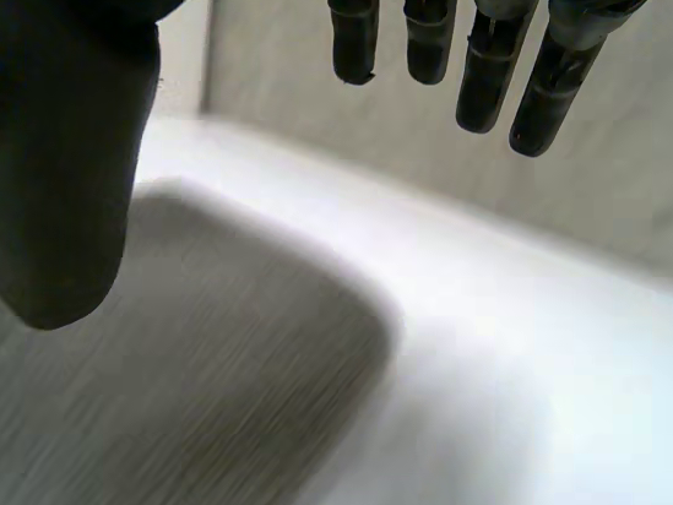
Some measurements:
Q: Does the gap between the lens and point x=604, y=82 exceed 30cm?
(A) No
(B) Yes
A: B
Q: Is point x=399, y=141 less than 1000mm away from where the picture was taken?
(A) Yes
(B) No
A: A
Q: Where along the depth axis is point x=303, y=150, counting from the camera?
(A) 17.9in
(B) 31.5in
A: B
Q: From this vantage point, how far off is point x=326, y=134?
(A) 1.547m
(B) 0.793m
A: B
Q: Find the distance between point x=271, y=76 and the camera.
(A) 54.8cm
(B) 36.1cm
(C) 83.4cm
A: C
